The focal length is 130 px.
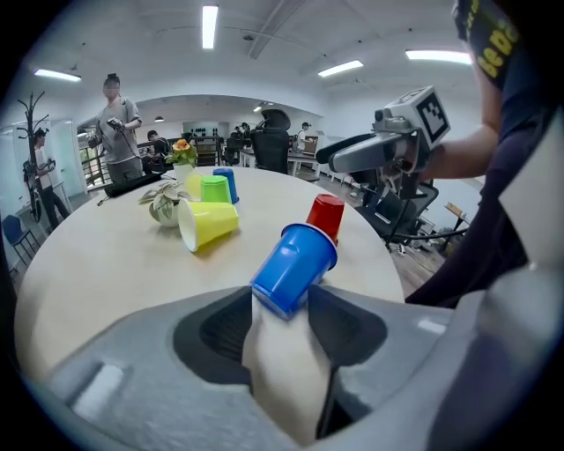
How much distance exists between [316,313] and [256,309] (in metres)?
0.06

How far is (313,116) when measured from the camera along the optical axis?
4.19m

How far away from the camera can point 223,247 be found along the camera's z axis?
0.19 meters

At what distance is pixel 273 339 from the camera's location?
0.10 m

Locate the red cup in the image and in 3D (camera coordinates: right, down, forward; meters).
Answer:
(326, 214), at (0.068, -0.011, 0.191)

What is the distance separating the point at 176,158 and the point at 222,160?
3.69 m

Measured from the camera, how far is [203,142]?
3.46 meters

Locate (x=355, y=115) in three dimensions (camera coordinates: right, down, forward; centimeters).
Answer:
(219.5, -311.3, 297.4)

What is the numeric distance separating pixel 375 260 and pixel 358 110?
4.70 m

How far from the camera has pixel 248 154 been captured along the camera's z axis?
62.51 inches

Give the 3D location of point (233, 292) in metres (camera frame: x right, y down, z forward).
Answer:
(-0.037, 0.056, 0.094)

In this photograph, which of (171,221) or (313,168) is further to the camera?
(313,168)

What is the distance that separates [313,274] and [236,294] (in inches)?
2.83

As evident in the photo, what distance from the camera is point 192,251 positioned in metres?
0.17

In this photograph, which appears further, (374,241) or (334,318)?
(374,241)

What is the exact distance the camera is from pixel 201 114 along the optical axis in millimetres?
3136

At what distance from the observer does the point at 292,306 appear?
11.3 cm

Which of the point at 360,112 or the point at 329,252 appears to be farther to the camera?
the point at 360,112
